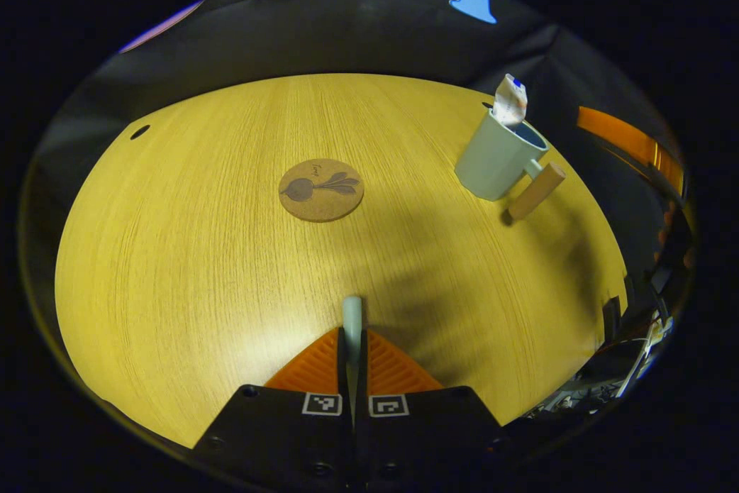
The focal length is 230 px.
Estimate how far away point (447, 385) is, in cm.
13.7
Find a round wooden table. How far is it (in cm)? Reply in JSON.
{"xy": [186, 266], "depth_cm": 15.8}
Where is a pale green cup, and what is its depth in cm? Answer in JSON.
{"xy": [493, 163], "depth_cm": 18.9}
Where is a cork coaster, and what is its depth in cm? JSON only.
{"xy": [321, 190], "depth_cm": 20.2}
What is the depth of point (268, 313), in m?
0.152
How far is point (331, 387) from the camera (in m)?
0.079
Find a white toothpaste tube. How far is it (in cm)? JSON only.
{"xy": [511, 101], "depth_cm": 14.8}
